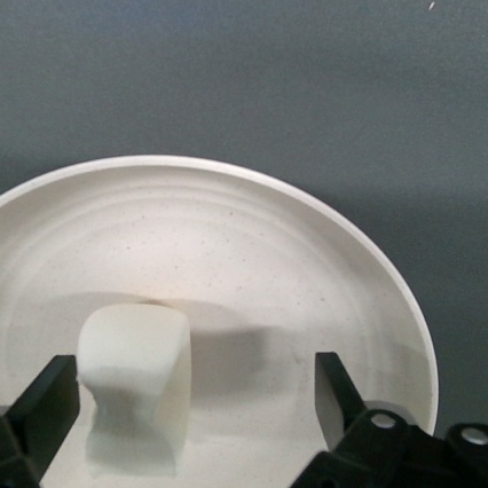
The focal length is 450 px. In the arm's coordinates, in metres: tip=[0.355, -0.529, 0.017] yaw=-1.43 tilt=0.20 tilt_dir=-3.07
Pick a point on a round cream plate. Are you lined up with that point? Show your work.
Round cream plate: at (199, 225)
Where the gripper would land: (201, 351)
Error right in the picture ≈ 0.002 m
Error up in the picture ≈ 0.057 m
Picture right, in the arm's axes = (cos(yaw), sin(yaw)) = (cos(-1.43), sin(-1.43)) = (0.140, -0.990)
Picture up, in the arm's axes = (-sin(yaw), cos(yaw)) = (0.990, 0.140)
Move = error right × picture right + error up × picture up = 0.002 × (0.140, -0.990) + 0.057 × (0.990, 0.140) = (0.057, 0.006) m
Goal = tip + move = (0.355, -0.529) + (0.057, 0.006) = (0.412, -0.523) m
Distance to move = √(0.057² + 0.006²) = 0.057 m
Lined up (within 0.02 m)? 0.057 ≥ 0.02, so no
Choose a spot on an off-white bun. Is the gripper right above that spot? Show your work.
Off-white bun: at (138, 379)
Where the gripper would land: (201, 351)
Error right in the picture ≈ -0.017 m
Error up in the picture ≈ 0.017 m, ignoring height (the point only appears below the landing spot because of the viewpoint)
Picture right, in the arm's axes = (cos(yaw), sin(yaw)) = (cos(-1.43), sin(-1.43)) = (0.140, -0.990)
Picture up, in the arm's axes = (-sin(yaw), cos(yaw)) = (0.990, 0.140)
Move = error right × picture right + error up × picture up = -0.017 × (0.140, -0.990) + 0.017 × (0.990, 0.140) = (0.014, 0.019) m
Goal = tip + move = (0.355, -0.529) + (0.014, 0.019) = (0.369, -0.510) m
Distance to move = √(0.014² + 0.019²) = 0.024 m
Lined up (within 0.02 m)? 0.024 ≥ 0.02, so no
